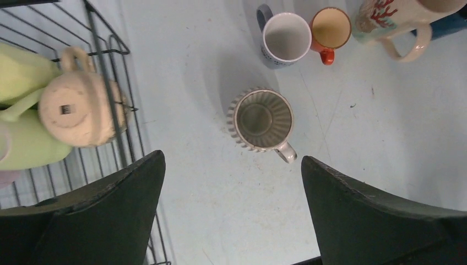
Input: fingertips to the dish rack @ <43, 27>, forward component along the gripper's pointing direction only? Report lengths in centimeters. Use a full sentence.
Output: For the fingertips to be even with the dish rack @ <43, 27>, the arm must advance 29.5 cm.
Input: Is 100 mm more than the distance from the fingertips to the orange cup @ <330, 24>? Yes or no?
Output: no
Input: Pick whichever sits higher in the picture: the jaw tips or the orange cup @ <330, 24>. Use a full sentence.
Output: The orange cup @ <330, 24> is higher in the picture.
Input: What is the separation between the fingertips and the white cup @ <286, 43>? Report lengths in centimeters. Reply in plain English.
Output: Straight-line range from the fingertips to the white cup @ <286, 43>: 28.8 cm.
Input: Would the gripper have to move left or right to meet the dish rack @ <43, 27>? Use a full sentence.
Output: With the gripper as reference, the dish rack @ <43, 27> sits to the left.
